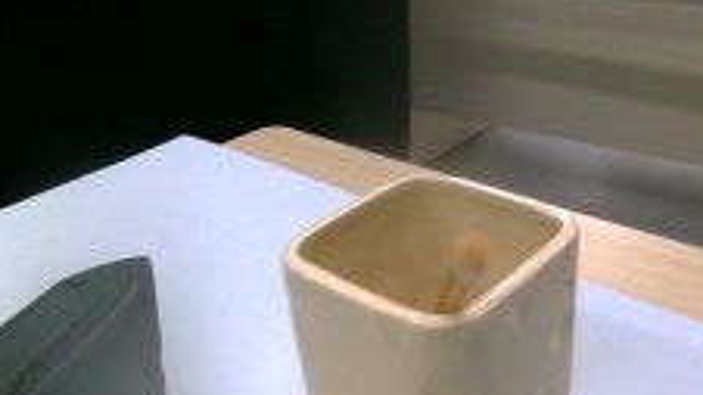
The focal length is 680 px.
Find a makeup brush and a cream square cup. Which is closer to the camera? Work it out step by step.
Makeup brush: pixel (471, 250), depth ≈ 27.1 cm
Cream square cup: pixel (437, 387), depth ≈ 20.0 cm
Compare the depths: 20.0 < 27.1
Closer to the camera: cream square cup
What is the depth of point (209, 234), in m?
0.476
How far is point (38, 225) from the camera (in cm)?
51.2
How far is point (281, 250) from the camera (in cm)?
44.8
